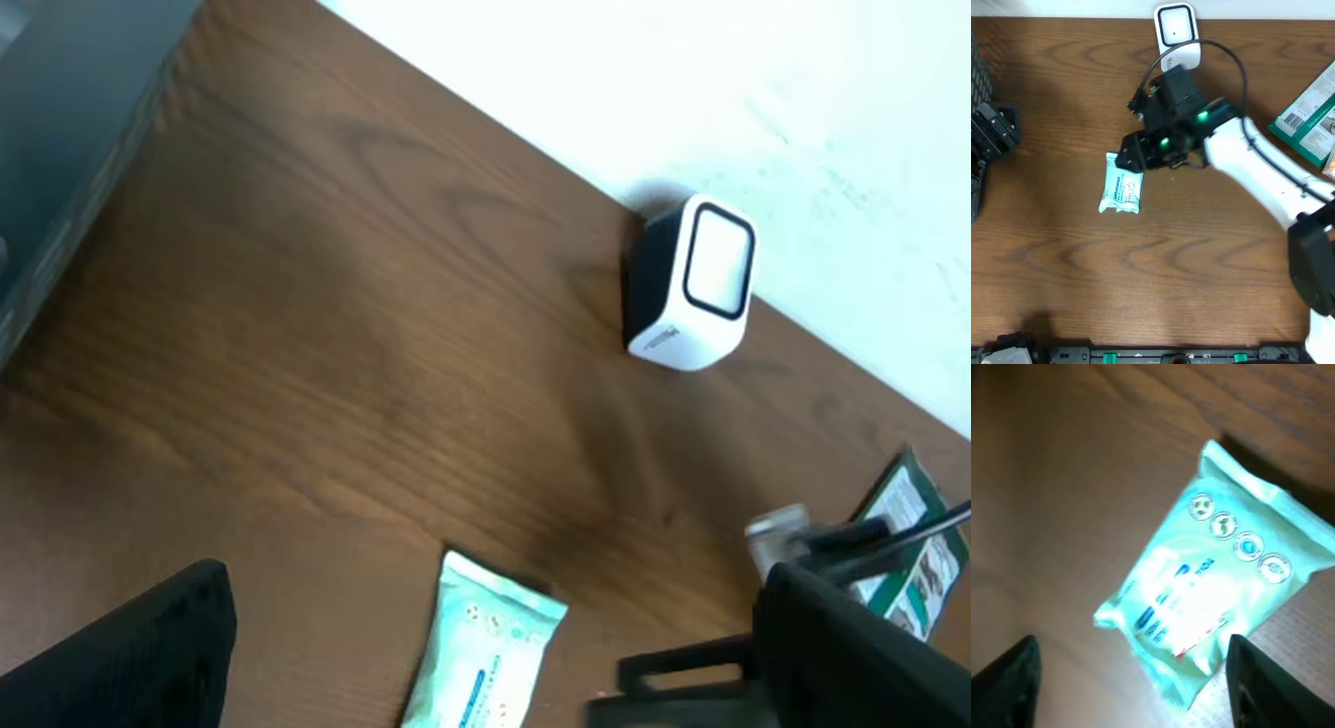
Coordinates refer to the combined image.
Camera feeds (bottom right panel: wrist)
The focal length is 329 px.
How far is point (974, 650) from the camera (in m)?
0.35
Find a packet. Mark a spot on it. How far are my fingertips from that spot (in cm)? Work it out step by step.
Where the fingertips would meet: at (1129, 665), depth ≈ 9.5 cm
Packet: at (1224, 570), depth ≈ 15.9 cm
Ahead = object depth − fingertip depth = 15.9 − 9.5 = 6.4 cm
Right of the fingertips ≈ 4.6 cm
Down from the fingertips ≈ -2.2 cm
Distance = √(ahead² + right² + down²) = √(6.4² + 4.6² + (-2.2)²) = 8.2 cm
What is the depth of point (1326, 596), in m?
0.16
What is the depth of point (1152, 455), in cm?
20.9
